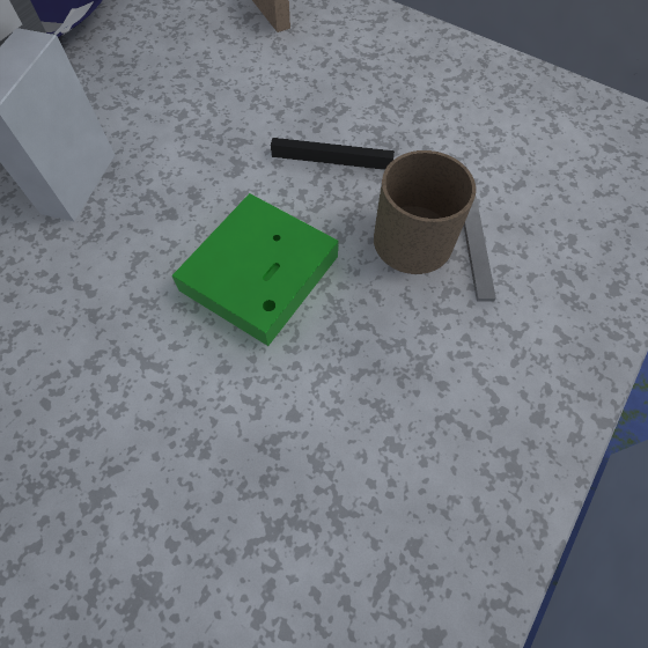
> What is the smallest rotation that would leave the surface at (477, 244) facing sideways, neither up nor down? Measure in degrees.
90 deg
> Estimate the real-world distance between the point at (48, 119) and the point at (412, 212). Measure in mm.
268 millimeters
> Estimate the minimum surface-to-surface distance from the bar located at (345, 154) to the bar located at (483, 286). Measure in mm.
62 millimeters
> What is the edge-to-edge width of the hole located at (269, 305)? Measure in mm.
9 millimeters
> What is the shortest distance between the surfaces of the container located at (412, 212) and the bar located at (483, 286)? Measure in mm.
10 millimeters
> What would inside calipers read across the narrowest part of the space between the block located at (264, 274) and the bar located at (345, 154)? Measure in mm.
60 millimeters
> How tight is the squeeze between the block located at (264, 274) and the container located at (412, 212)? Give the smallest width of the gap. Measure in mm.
30 millimeters
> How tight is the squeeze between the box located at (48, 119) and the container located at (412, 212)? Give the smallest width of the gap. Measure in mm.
231 millimeters
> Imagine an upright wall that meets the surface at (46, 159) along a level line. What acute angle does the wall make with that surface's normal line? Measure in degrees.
90 deg
